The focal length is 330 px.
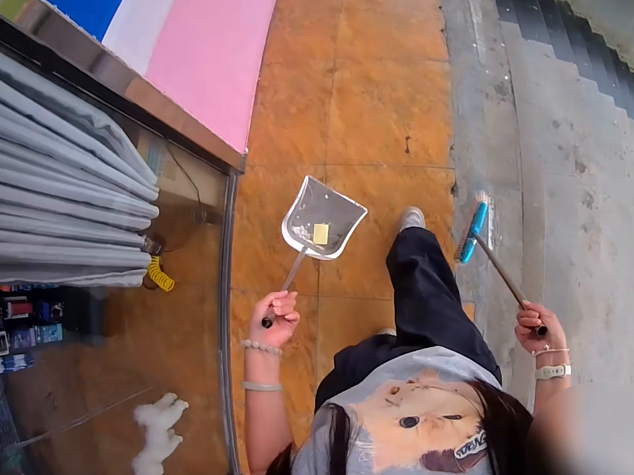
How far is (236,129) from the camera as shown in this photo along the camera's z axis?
150.0cm

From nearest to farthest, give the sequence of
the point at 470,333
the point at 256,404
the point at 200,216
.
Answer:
the point at 256,404
the point at 470,333
the point at 200,216

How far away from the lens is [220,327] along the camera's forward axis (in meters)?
1.510

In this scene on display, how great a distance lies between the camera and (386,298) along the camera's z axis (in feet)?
4.517

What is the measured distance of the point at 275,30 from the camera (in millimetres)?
1582

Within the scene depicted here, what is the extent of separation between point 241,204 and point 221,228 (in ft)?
0.512

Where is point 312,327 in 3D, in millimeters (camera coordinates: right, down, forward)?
(-23, 396, 1400)

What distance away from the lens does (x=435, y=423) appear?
0.253 metres

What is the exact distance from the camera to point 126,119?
883 mm

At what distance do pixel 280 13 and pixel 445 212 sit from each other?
149.4 centimetres

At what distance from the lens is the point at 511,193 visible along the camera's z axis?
4.489 feet

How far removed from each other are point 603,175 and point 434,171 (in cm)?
148.3

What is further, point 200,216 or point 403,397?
point 200,216

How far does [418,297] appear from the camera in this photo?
81.1cm

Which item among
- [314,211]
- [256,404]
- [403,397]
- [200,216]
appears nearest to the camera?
[403,397]

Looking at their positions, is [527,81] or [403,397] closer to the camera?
[403,397]

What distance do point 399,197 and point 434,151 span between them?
269 mm

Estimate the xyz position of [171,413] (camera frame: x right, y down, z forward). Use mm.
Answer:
(-780, 889, 1374)

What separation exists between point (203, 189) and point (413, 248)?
95.7cm

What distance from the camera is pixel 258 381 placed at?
46.8 centimetres

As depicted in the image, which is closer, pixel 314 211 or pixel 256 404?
pixel 256 404

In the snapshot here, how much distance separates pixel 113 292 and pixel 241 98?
49.77 inches

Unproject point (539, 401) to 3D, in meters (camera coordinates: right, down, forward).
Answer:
(0.334, 0.258, 0.366)
